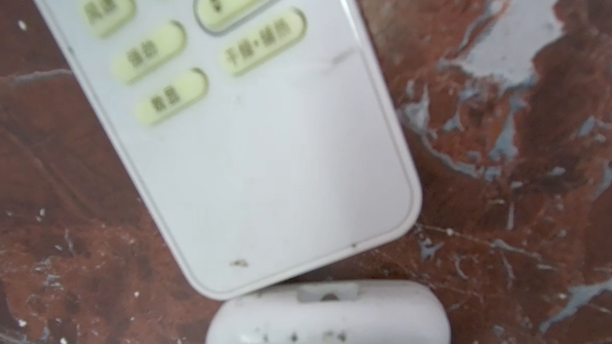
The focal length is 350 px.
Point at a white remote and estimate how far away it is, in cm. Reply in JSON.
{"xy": [201, 12], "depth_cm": 7.0}
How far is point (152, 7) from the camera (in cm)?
7.2
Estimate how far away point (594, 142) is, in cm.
7.1
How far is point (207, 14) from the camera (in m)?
0.070
